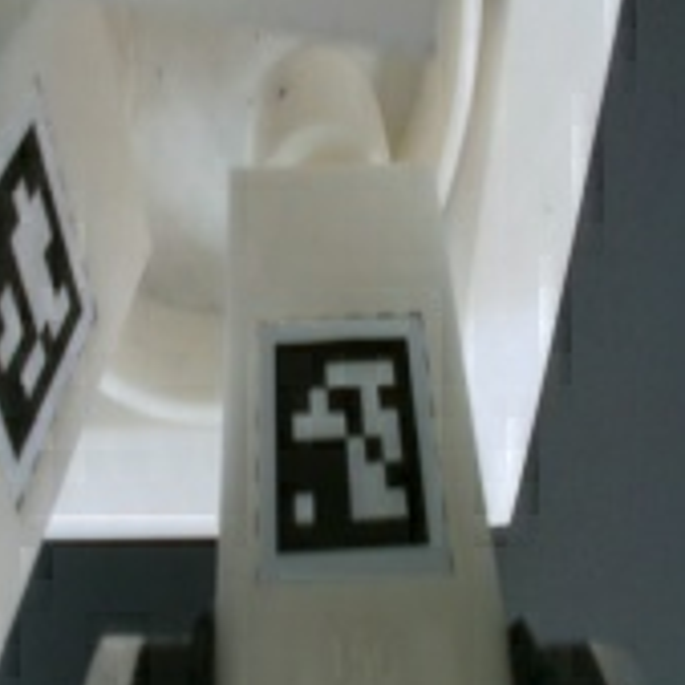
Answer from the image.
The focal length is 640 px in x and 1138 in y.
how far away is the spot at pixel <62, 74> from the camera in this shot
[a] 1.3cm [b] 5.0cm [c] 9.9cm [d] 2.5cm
c
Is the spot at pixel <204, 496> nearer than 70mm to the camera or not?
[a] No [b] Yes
a
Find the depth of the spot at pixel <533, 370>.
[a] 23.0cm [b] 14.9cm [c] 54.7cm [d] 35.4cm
b
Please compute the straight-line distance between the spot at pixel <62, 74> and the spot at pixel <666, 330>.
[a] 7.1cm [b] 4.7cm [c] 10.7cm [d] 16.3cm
d
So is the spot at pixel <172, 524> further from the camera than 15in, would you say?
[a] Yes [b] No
b
